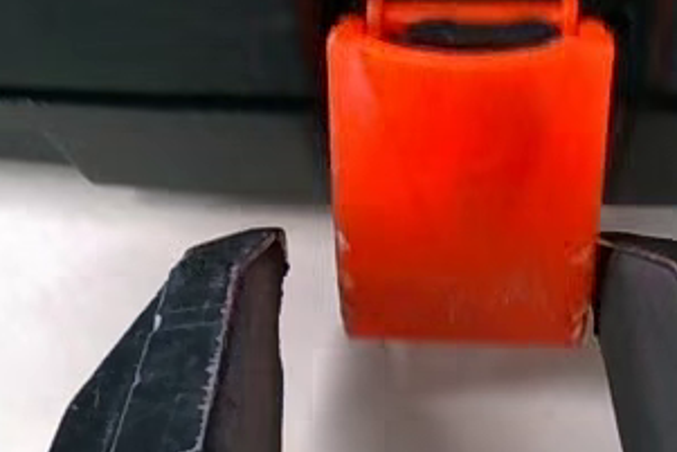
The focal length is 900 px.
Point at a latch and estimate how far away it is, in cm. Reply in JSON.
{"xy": [471, 174], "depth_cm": 9.2}
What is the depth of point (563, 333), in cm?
10.3
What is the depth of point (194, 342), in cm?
7.4
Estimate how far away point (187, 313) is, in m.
0.079
